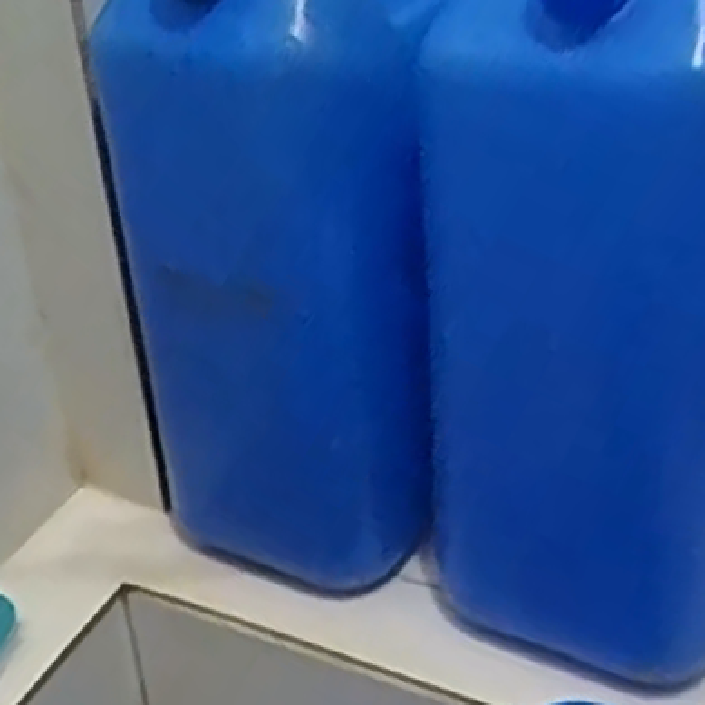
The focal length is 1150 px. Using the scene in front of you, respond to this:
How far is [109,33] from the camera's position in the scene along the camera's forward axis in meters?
0.56

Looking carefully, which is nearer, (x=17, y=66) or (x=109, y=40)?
(x=109, y=40)

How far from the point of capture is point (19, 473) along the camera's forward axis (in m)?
0.82

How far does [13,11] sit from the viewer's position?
63.1cm

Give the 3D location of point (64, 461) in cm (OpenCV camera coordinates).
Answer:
(-20.7, 7.8, 82.1)

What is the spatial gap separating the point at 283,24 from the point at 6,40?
207mm

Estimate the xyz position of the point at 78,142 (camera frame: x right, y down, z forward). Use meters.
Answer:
(-0.162, -0.125, 0.665)

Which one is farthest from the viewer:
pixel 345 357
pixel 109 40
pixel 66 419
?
pixel 66 419

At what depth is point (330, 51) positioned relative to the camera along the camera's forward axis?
1.739 ft

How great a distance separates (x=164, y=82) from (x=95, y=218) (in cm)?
16.5

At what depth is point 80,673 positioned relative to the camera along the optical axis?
2.790 feet

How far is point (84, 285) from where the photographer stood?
73.7cm

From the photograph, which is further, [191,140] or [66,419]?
[66,419]

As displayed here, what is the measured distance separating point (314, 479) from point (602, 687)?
0.20 meters

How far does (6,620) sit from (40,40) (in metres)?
0.35

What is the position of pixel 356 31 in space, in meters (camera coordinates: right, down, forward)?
(0.002, -0.153, 0.539)

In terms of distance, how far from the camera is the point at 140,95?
569 mm

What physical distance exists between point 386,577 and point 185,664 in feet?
0.51

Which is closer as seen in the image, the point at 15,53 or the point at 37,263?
the point at 15,53

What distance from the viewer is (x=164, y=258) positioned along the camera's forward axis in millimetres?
629

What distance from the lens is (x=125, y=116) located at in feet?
1.91

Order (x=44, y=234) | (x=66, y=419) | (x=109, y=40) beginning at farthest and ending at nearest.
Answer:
(x=66, y=419)
(x=44, y=234)
(x=109, y=40)

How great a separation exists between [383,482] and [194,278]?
0.541 ft
